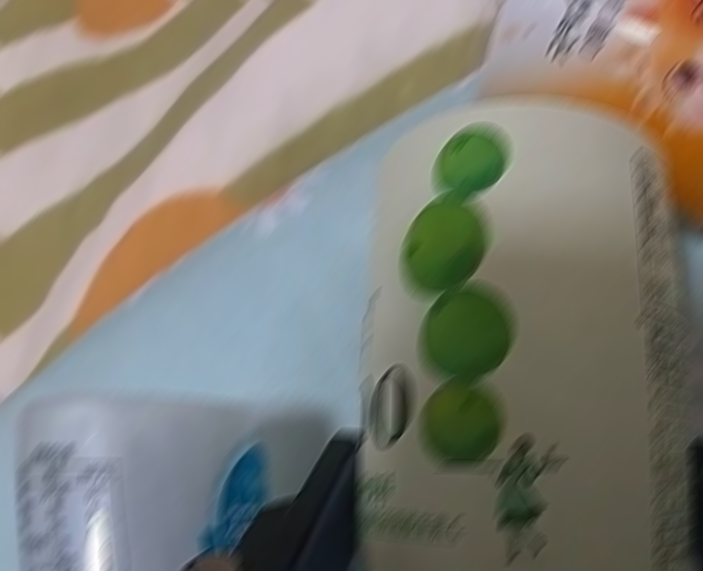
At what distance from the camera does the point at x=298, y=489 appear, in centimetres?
15.5 cm
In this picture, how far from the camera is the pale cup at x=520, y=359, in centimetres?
8.7 cm
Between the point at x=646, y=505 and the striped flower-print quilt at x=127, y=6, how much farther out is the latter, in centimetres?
45.0 cm
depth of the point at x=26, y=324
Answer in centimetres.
41.2 cm
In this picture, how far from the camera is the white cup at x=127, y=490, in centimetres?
10.9 cm
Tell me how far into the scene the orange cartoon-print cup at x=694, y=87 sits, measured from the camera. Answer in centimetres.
10.2 cm
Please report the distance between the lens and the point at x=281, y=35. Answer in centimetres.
34.2 cm
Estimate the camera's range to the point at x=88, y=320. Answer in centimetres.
35.9 cm
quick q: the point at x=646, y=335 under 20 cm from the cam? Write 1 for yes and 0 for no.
1
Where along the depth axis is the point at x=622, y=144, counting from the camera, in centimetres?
9.8 cm
